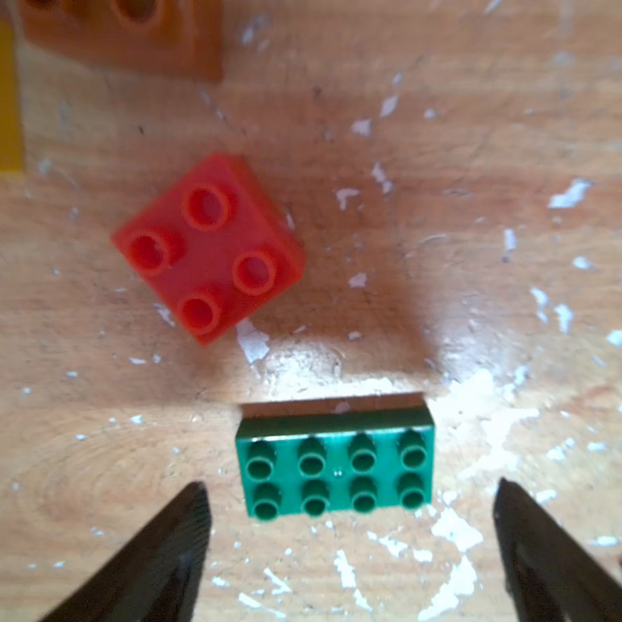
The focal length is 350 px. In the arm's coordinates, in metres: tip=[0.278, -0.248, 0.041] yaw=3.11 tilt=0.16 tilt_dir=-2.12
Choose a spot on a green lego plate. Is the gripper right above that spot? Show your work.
Green lego plate: at (354, 461)
Spot straight below the gripper: (342, 451)
Gap right in the picture ≈ 0.003 m
Gap up in the picture ≈ -0.003 m
Picture right, in the arm's axes = (cos(yaw), sin(yaw)) = (cos(3.11), sin(3.11)) = (-1.000, 0.032)
Picture up, in the arm's axes = (-sin(yaw), cos(yaw)) = (-0.032, -1.000)
Move = gap right × picture right + gap up × picture up = 0.003 × (-1.000, 0.032) + (-0.003) × (-0.032, -1.000) = (-0.003, 0.003) m
New position = tip + move = (0.278, -0.248) + (-0.003, 0.003) = (0.275, -0.245) m
Distance to move = √((-0.003)² + 0.003²) = 0.004 m
Lined up (within 0.02 m)? 0.004 < 0.02, so yes
